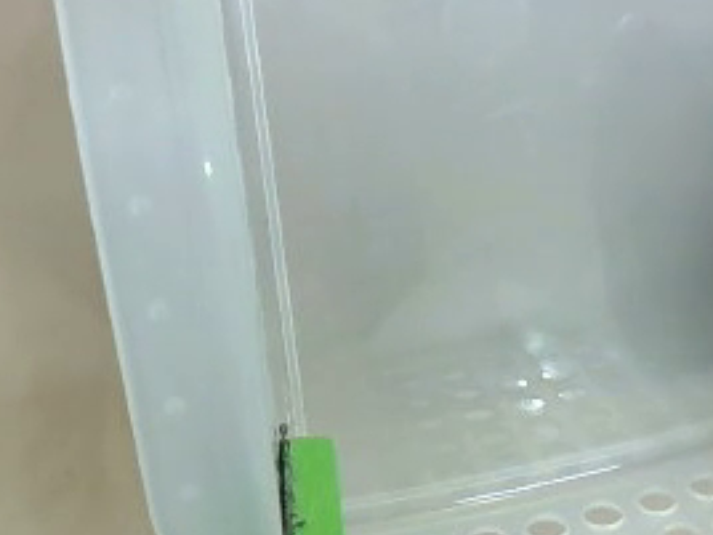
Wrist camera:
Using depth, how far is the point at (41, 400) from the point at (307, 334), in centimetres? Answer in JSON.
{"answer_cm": 5.8}

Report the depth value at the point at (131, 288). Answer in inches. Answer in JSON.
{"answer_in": 3.6}

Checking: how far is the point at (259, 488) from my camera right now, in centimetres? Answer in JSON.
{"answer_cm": 10.1}

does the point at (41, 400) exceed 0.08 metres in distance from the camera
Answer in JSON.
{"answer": true}

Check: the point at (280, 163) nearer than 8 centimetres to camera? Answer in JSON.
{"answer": false}

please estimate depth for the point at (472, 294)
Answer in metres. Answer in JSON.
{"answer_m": 0.199}

